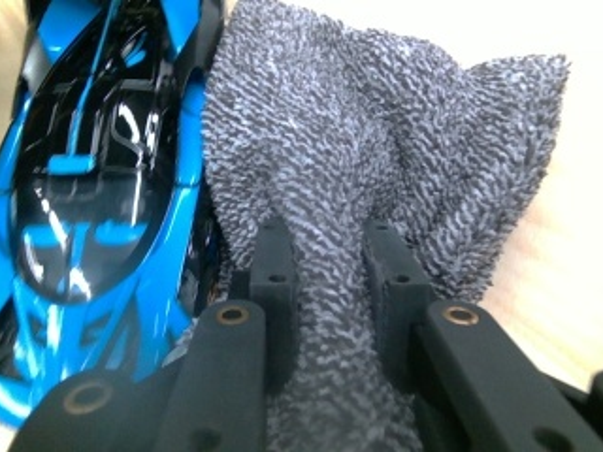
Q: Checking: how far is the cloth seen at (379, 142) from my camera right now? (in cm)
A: 9.5 centimetres.
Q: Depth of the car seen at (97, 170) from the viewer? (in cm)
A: 10.1 centimetres.
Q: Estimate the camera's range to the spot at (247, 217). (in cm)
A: 9.2 centimetres.
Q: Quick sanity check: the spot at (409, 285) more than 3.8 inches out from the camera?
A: No.
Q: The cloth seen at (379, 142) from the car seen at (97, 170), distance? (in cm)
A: 7.0 centimetres.
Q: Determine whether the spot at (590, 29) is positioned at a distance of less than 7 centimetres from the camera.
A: No.
